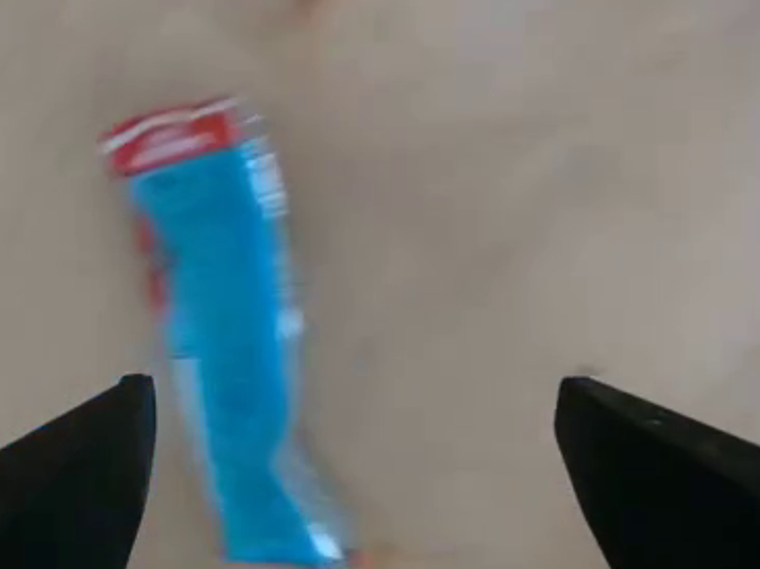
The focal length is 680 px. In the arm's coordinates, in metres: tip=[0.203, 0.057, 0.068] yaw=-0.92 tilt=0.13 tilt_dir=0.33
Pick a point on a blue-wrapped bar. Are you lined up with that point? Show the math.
Blue-wrapped bar: pixel (231, 335)
Going straight down, the gripper lands at: (321, 287)
Offset right in the image ≈ -0.023 m
Offset up in the image ≈ -0.007 m
Image right, in the arm's axes = (cos(yaw), sin(yaw)) = (cos(-0.92), sin(-0.92)) = (0.606, -0.796)
Image up, in the arm's axes = (-sin(yaw), cos(yaw)) = (0.796, 0.606)
Move = offset right * image right + offset up * image up = -0.023 * (0.606, -0.796) + (-0.007) * (0.796, 0.606) = (-0.020, 0.014) m
New position = tip + move = (0.203, 0.057) + (-0.020, 0.014) = (0.183, 0.071) m
Length of the move = sqrt((-0.020)^2 + 0.014^2) = 0.024 m
Lined up (within 0.02 m)? 0.024 >= 0.02, so no
